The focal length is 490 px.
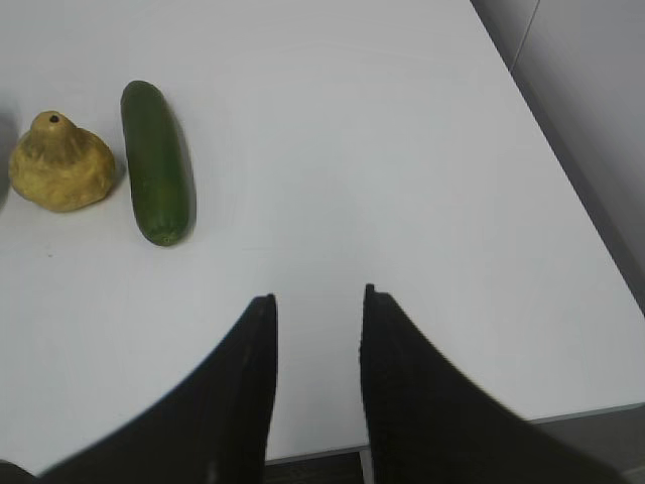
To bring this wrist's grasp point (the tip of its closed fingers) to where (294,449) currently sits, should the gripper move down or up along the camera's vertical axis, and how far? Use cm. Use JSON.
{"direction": "down", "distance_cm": 11.1}

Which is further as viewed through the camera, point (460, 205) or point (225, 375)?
point (460, 205)

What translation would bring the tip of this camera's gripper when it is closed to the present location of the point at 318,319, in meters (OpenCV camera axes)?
(-0.003, 0.042, 0.230)

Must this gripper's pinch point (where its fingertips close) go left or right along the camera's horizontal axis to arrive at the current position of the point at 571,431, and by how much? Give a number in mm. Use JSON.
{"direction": "right", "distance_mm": 165}

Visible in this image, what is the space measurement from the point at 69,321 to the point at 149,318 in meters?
0.055

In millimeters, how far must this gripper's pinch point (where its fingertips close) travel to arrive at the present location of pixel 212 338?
239

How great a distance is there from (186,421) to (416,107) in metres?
0.447

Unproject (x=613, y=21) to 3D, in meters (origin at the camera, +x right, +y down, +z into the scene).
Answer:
(0.248, -0.174, 0.428)

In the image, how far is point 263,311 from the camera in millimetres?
107

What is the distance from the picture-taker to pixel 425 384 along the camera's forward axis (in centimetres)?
8.0

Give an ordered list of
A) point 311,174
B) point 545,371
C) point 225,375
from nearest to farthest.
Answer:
1. point 225,375
2. point 545,371
3. point 311,174

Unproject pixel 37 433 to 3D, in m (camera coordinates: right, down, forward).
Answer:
(-0.176, 0.128, 0.305)

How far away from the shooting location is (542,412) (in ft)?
1.043

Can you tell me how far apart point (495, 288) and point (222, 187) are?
23.3cm

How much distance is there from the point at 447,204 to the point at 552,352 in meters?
0.138

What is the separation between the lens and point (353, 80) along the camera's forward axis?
501mm

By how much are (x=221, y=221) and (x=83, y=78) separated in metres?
0.229

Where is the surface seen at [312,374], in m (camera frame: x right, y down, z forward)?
(-0.008, 0.100, 0.328)

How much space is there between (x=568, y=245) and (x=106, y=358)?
35.1 cm

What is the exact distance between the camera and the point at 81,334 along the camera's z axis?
0.342 metres

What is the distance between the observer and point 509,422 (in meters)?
0.070

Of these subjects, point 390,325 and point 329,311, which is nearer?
point 390,325

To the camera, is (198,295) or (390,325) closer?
(390,325)

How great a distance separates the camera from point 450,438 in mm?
66

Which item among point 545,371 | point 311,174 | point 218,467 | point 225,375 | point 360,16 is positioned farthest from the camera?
point 360,16

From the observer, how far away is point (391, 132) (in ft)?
1.508

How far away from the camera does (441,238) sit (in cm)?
39.3
